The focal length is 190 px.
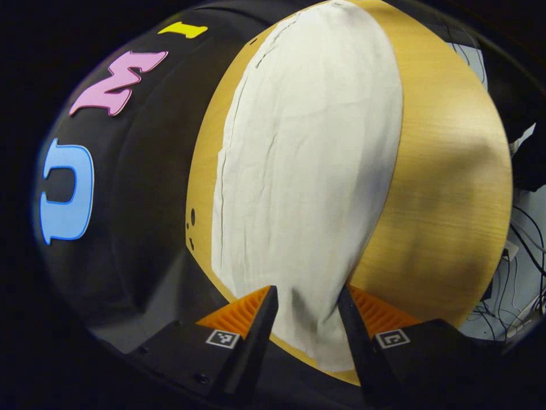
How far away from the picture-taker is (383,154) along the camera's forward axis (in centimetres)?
10.8

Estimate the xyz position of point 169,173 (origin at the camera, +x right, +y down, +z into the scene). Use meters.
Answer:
(-0.371, -0.125, 0.567)

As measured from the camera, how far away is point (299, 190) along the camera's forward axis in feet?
0.566

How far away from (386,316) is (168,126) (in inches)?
28.93

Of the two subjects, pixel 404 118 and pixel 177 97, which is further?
pixel 177 97

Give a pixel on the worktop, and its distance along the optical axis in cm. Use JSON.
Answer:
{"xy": [447, 200], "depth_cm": 7.4}

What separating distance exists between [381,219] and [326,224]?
48 mm

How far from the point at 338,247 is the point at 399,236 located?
51mm

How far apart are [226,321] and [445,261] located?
0.470ft

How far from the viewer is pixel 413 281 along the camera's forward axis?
87 mm

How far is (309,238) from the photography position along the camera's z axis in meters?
0.162

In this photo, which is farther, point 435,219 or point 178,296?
point 178,296

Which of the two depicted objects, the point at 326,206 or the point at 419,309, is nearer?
the point at 419,309

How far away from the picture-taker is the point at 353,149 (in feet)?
0.413

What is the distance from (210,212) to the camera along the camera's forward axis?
0.409 metres

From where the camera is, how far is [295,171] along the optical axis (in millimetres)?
177

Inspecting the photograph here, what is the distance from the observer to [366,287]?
0.384ft

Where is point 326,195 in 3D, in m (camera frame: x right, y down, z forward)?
(0.044, -0.009, 0.148)
